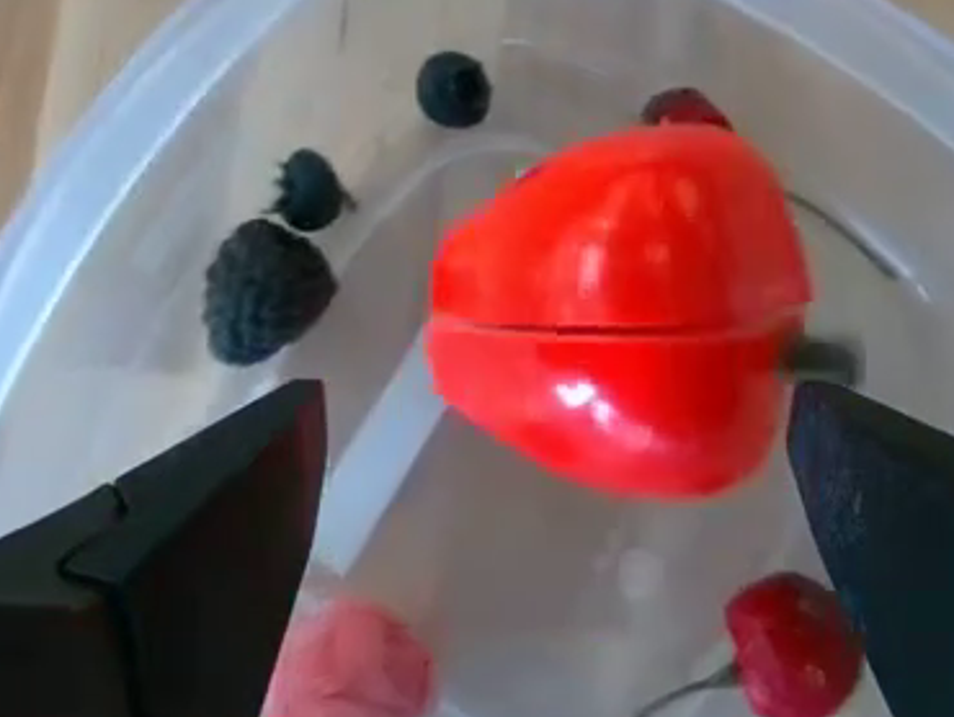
[request] After flipping this image so left swaps with right, is the blackberry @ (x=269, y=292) on the left or right?
[reply] Right
[request] To move the blackberry toward the middle of the image, do I slide it left or right?
[reply] Right
